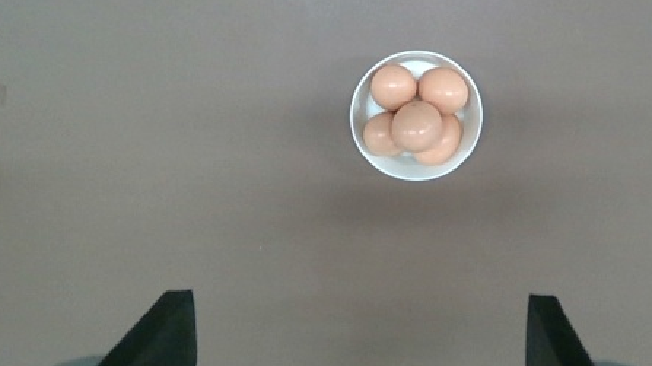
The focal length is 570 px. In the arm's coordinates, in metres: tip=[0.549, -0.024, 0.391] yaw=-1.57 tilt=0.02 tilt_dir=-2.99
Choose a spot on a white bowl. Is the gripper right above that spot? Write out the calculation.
White bowl: pixel (404, 168)
Where the gripper would land: (386, 115)
Offset right in the image ~ 0.016 m
Offset up in the image ~ -0.051 m
Image right, in the arm's axes = (cos(yaw), sin(yaw)) = (cos(-1.57), sin(-1.57)) = (0.001, -1.000)
Image up, in the arm's axes = (-sin(yaw), cos(yaw)) = (1.000, 0.001)
Move = offset right * image right + offset up * image up = 0.016 * (0.001, -1.000) + (-0.051) * (1.000, 0.001) = (-0.051, -0.016) m
New position = tip + move = (0.549, -0.024) + (-0.051, -0.016) = (0.498, -0.040) m
Distance to move = sqrt((-0.051)**2 + (-0.016)**2) = 0.053 m
Lined up (within 0.02 m)? 0.053 >= 0.02, so no
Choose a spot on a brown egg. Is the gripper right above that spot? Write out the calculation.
Brown egg: pixel (417, 121)
Where the gripper would land: (386, 115)
Offset right in the image ~ 0.028 m
Offset up in the image ~ -0.003 m
Image right, in the arm's axes = (cos(yaw), sin(yaw)) = (cos(-1.57), sin(-1.57)) = (0.001, -1.000)
Image up, in the arm's axes = (-sin(yaw), cos(yaw)) = (1.000, 0.001)
Move = offset right * image right + offset up * image up = 0.028 * (0.001, -1.000) + (-0.003) * (1.000, 0.001) = (-0.003, -0.028) m
New position = tip + move = (0.549, -0.024) + (-0.003, -0.028) = (0.546, -0.052) m
Distance to move = sqrt((-0.003)**2 + (-0.028)**2) = 0.028 m
Lined up (within 0.02 m)? 0.028 >= 0.02, so no
